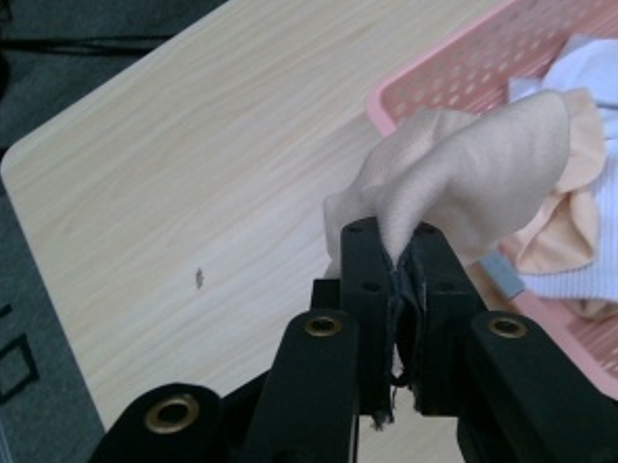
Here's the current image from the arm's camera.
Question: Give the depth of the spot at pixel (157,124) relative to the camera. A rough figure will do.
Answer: Around 16 in.

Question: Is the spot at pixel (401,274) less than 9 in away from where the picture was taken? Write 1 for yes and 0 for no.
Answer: 1

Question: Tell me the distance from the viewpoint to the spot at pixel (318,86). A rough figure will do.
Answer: Around 15 in.

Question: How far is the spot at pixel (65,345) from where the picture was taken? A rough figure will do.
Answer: Around 44 in.

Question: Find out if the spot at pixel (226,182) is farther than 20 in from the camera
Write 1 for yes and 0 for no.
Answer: 0

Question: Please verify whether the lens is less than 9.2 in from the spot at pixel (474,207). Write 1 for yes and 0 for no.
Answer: 1

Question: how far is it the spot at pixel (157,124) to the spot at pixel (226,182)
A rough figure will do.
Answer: Around 4 in.

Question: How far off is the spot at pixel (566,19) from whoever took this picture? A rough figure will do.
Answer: Around 12 in.

